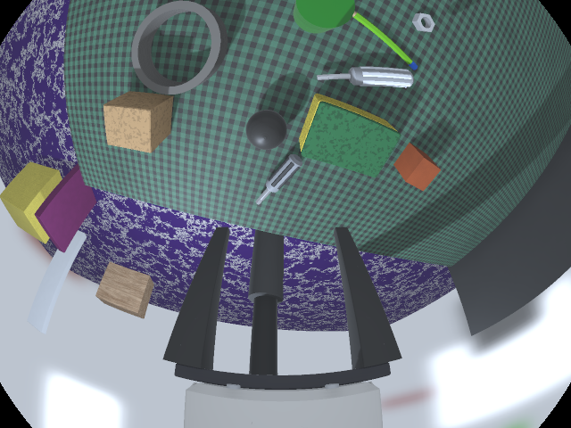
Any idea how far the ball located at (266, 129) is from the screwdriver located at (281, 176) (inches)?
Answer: 2.7 in
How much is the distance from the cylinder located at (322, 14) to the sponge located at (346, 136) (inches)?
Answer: 4.2 in
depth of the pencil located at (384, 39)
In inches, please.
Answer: 5.0 in
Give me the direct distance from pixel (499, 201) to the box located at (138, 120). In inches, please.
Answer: 24.1 in
